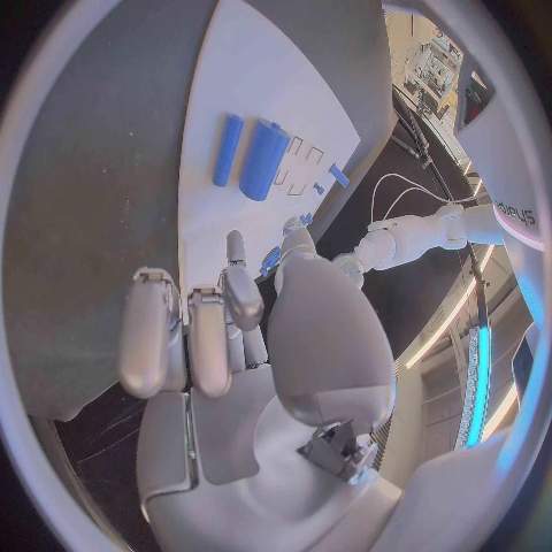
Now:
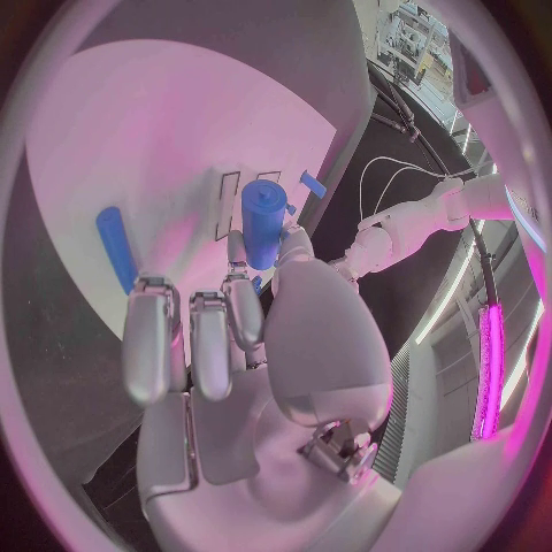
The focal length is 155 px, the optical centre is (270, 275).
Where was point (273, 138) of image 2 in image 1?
[322, 128]
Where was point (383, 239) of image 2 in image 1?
[389, 241]
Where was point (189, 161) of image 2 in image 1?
[280, 118]
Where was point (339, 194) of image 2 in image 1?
[353, 200]
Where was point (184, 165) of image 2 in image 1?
[278, 119]
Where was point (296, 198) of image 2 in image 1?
[325, 182]
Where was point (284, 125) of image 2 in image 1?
[330, 122]
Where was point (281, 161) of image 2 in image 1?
[322, 147]
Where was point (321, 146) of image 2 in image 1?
[348, 148]
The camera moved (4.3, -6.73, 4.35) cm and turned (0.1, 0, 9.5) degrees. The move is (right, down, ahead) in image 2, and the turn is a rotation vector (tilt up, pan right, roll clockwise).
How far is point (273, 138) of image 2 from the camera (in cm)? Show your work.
Match in image 1: (322, 128)
Lens distortion: too large to triangulate
Depth ≈ 13.4 cm
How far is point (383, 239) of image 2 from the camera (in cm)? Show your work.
Match in image 1: (389, 241)
Lens distortion: too large to triangulate
Depth ≈ 29.6 cm
